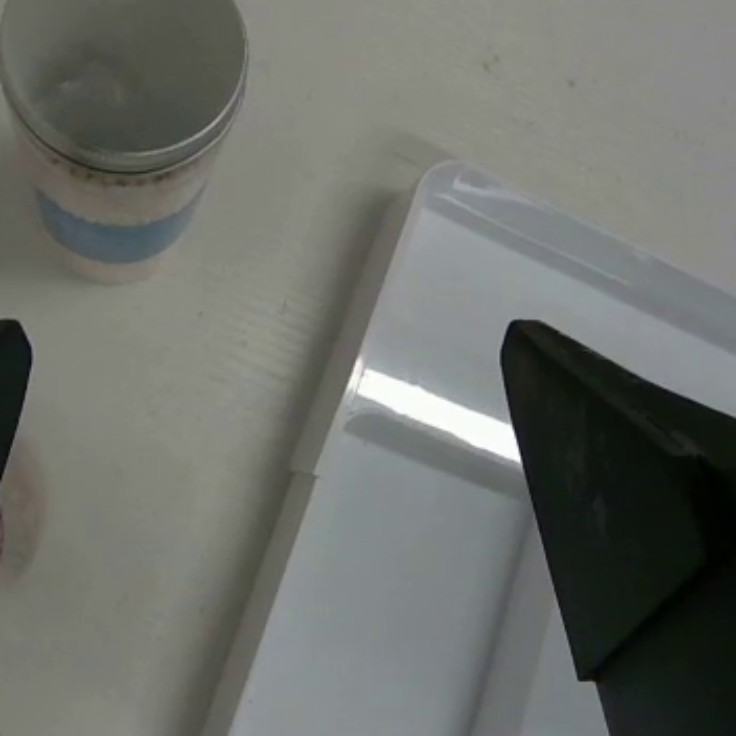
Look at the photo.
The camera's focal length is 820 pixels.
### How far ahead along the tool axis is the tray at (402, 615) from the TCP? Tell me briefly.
Still 0.9 centimetres.

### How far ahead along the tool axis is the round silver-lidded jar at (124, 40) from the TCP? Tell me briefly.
Still 7.6 centimetres.

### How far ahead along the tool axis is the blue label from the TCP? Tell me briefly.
Still 8.4 centimetres.

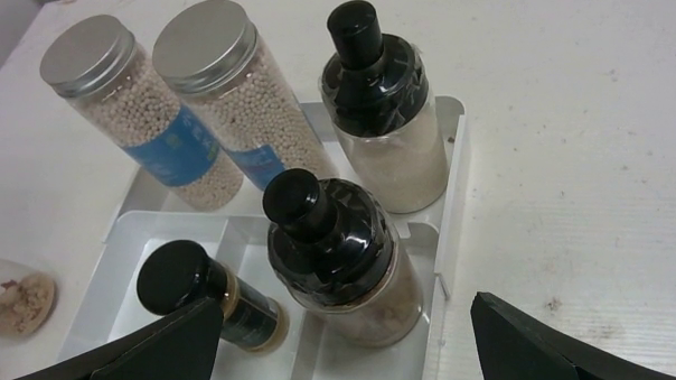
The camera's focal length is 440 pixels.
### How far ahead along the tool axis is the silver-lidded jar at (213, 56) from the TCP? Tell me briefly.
Still 13.4 centimetres.

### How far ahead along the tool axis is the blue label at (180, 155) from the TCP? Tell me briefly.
Still 17.7 centimetres.

